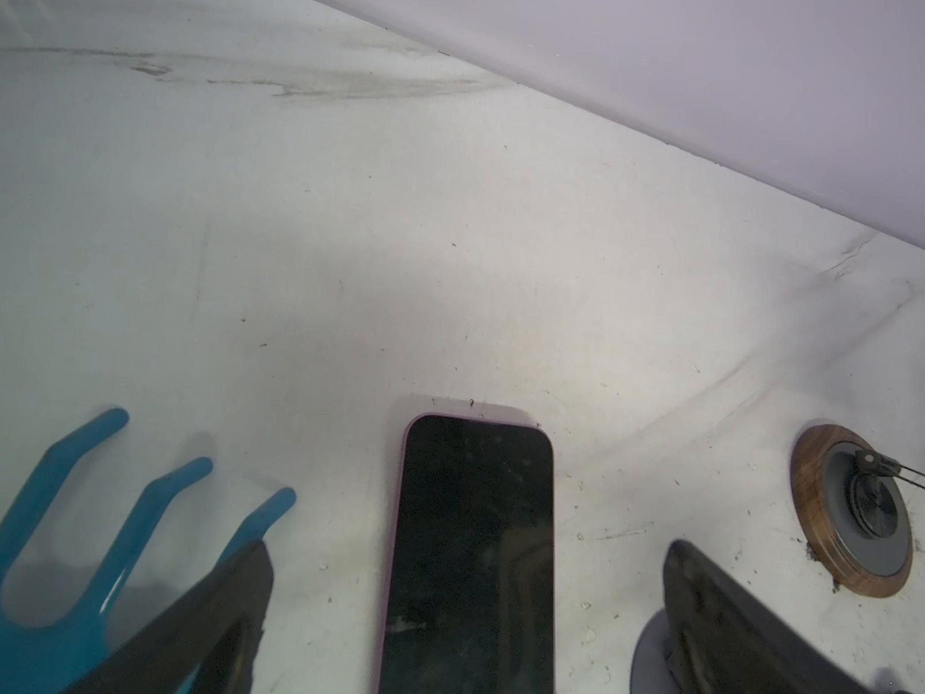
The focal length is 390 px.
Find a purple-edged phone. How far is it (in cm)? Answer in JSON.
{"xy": [471, 584], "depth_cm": 15.8}
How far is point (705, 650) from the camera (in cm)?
8.1
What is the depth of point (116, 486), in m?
0.14
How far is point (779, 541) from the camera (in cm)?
22.3
